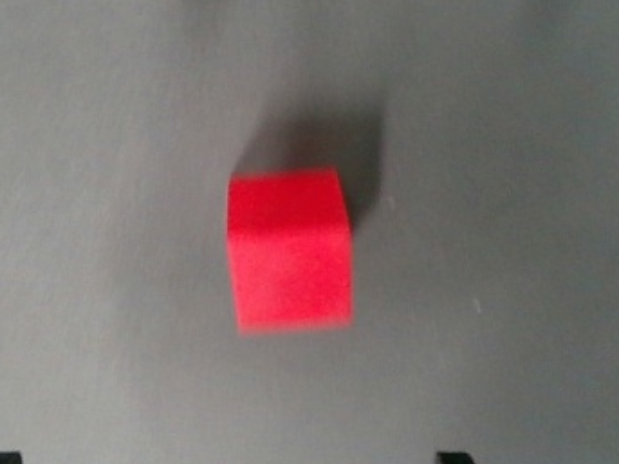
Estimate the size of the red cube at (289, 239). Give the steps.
Physical size ≈ 4.8 cm
Edge pixels: (286, 172), (293, 327)
Apparent size = √((293 − 286)² + (327 − 172)²) = 155 px
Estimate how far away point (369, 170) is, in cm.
22.0
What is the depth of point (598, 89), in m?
0.206
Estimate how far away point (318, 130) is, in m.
0.213
